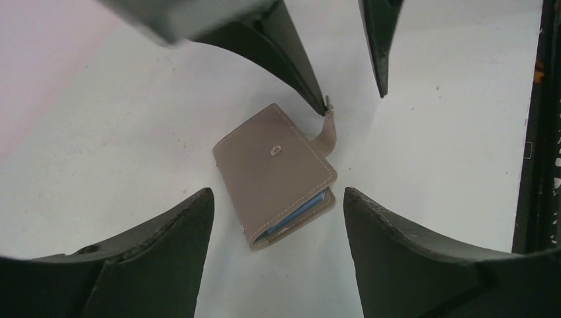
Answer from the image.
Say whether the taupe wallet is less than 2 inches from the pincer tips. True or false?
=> False.
